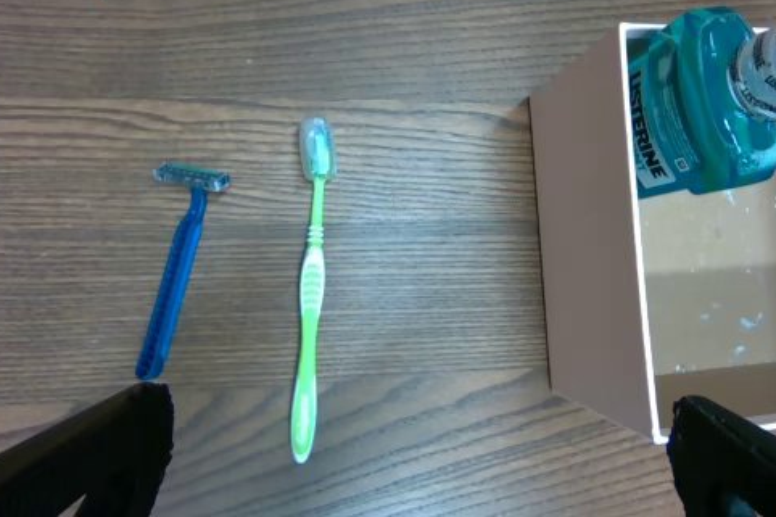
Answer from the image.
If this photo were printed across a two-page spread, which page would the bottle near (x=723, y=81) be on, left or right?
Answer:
right
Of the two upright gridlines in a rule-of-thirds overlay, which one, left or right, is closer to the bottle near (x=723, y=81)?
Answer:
right
